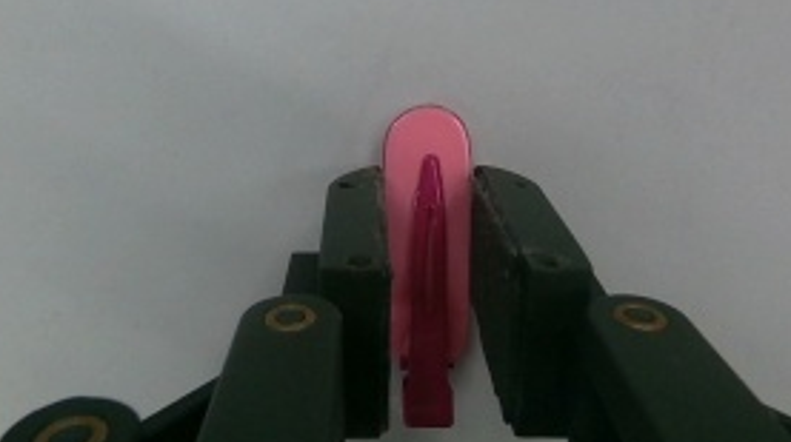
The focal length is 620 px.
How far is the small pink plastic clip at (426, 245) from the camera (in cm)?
9.9
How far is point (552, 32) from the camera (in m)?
0.11
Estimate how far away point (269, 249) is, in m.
0.11
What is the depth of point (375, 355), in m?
0.07
